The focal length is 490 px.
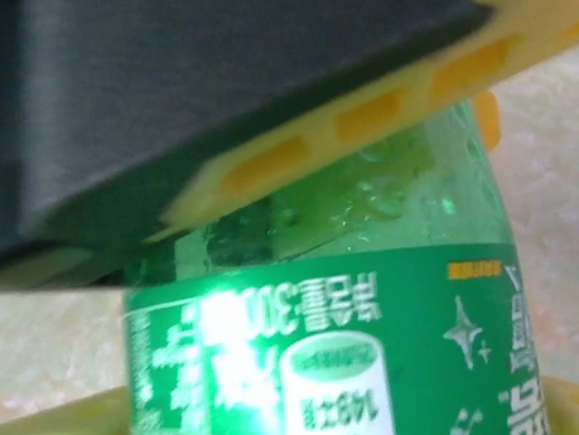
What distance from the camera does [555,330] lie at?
256 mm

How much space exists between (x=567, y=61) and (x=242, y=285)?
0.405m

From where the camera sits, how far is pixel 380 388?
0.176 ft

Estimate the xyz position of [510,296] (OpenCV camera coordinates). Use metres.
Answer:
(0.029, 0.011, 0.063)

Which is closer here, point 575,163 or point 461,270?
point 461,270

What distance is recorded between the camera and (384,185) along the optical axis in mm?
64

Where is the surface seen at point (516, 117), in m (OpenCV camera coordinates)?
(0.171, -0.075, 0.356)

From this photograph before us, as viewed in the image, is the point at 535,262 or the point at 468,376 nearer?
the point at 468,376

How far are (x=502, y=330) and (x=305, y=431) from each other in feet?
0.091

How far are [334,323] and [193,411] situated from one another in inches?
0.78

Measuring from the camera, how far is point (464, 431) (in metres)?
0.055

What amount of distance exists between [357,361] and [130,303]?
3.3 cm

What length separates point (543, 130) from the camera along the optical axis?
0.339 m

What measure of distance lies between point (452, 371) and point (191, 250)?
0.035 m

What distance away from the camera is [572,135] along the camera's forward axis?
326 millimetres

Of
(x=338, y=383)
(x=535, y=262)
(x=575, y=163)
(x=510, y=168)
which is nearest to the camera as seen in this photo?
(x=338, y=383)

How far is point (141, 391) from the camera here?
0.216 feet

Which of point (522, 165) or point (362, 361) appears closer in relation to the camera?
point (362, 361)

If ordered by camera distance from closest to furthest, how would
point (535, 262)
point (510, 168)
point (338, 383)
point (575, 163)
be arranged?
point (338, 383), point (535, 262), point (575, 163), point (510, 168)

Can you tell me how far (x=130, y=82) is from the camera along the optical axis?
1.53 inches

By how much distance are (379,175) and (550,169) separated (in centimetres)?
30.3

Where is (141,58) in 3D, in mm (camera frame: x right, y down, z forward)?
(-11, -12, 39)

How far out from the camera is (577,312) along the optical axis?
10.13 inches
